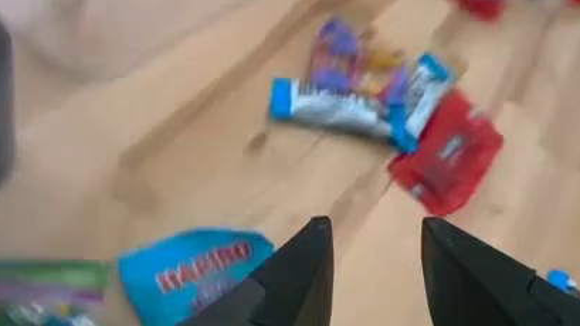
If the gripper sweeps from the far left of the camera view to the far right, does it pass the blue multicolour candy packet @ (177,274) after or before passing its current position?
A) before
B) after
A
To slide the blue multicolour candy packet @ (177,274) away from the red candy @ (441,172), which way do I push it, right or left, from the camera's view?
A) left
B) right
A
